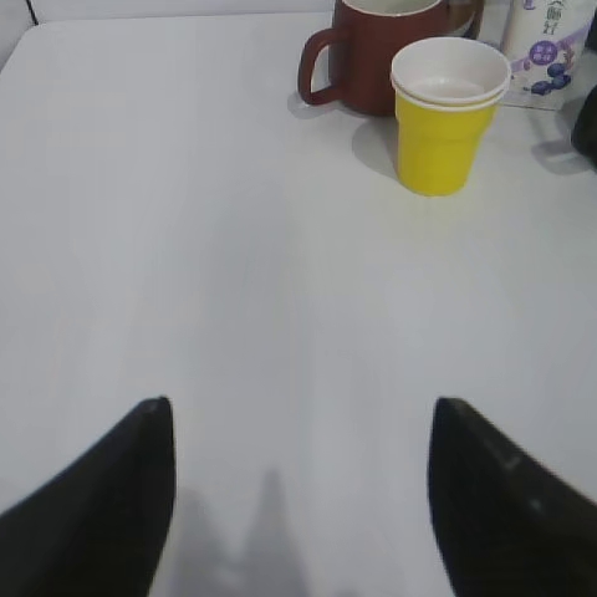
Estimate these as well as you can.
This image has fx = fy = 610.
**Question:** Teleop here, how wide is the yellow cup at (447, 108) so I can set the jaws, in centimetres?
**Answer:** about 5.8 cm

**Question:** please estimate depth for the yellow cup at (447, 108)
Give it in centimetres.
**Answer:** about 36.2 cm

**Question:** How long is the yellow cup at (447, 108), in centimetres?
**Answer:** about 9.9 cm

